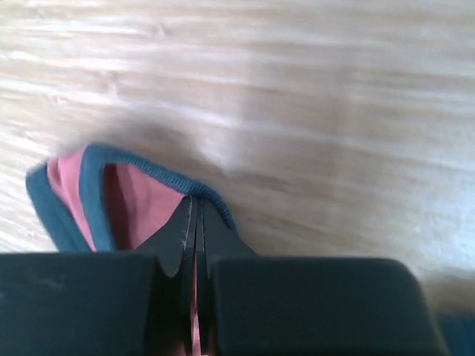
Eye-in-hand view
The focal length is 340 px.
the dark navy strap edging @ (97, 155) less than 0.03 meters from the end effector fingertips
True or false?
false
